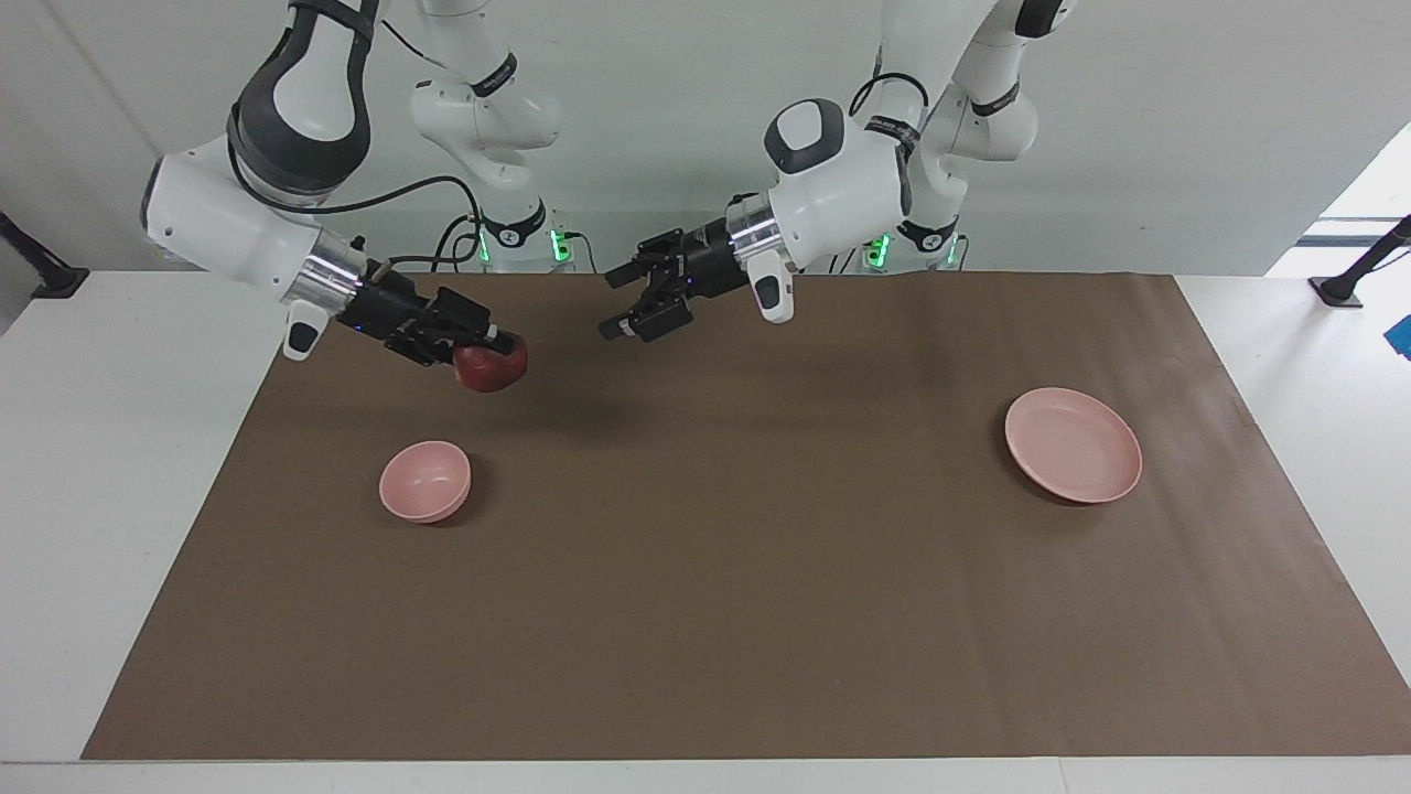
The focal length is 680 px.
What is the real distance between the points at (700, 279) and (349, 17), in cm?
40.4
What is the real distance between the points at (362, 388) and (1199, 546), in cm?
126.4
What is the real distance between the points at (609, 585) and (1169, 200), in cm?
193.2
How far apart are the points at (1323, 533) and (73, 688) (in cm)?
165.0
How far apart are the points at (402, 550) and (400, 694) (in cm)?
18.8
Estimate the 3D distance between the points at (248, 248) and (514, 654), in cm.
54.0
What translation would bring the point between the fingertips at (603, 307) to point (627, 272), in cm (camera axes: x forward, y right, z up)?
1.9, 2.5, 4.2
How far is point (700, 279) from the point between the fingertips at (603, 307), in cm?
12.8
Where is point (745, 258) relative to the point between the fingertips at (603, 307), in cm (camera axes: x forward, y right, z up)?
-8.5, 15.4, 3.7
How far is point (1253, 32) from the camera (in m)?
1.531
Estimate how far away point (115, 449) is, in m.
1.008
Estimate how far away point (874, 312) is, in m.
1.198
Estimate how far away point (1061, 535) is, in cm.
94.5
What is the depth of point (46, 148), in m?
1.699
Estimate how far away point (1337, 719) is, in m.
0.813
